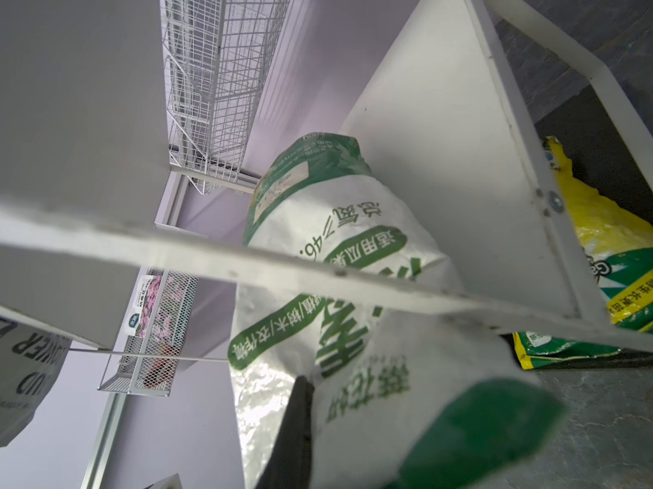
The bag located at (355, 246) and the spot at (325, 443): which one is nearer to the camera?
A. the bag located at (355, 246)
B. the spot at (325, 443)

B

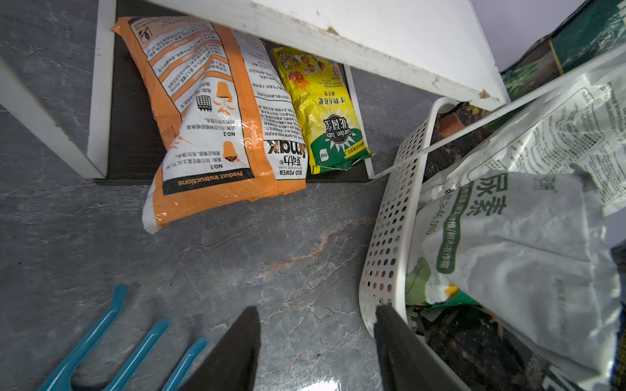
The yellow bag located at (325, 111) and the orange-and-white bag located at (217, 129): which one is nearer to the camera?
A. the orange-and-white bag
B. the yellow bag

A

